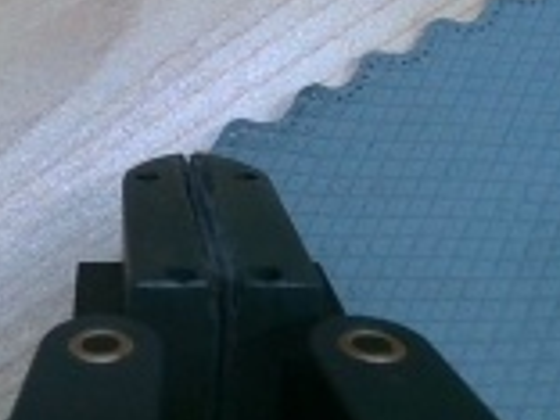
Roughly how far is the point at (543, 84) from the point at (26, 12) in the actual scene? Roughly is fine.
3 in
Can you estimate how far the point at (507, 220) is from the point at (367, 91)? Roughly is fine.
1 in
Depth estimate for the point at (26, 12), please. Roughly is fine.
5 in
Estimate the distance from the camera to the point at (84, 253). Roughly is fine.
4 in
